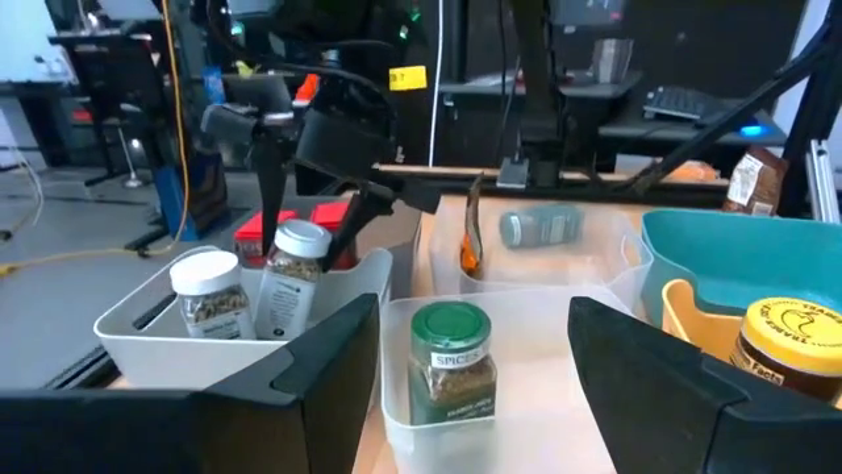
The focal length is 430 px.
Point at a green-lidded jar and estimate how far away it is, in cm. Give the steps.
Position in the image: (451, 364)
Opposite edges: (453, 302), (453, 420)
Apparent size = 420 − 302 = 118 px
Physical size ≈ 6.5 cm
Distance from the camera = focal length × physical size / apparent size = 430 × 6.5 / 118 = 23.7 cm
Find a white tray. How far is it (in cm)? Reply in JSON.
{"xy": [162, 360], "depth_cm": 28.0}
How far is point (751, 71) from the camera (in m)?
2.66
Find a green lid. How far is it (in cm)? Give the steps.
Position in the image: (451, 324)
Opposite edges: (413, 333), (489, 320)
Apparent size = √((489 − 413)² + (333 − 320)²) = 77 px
Physical size ≈ 4.3 cm
Distance from the camera = focal length × physical size / apparent size = 430 × 4.3 / 77 = 24.0 cm
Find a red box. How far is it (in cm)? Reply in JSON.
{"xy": [250, 232], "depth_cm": 40.7}
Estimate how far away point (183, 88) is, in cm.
215.1
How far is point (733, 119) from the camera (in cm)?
62.0
